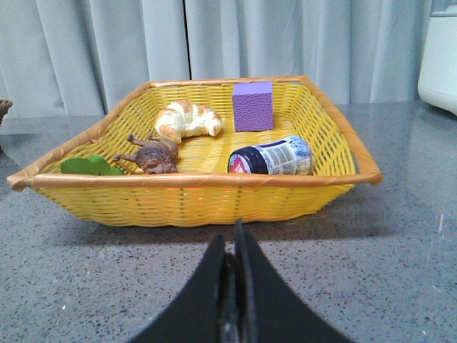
Give the position of the pale croissant in the camera frame (x right, y down, z forward), in millimeters. Answer: (-59, -64, 519)
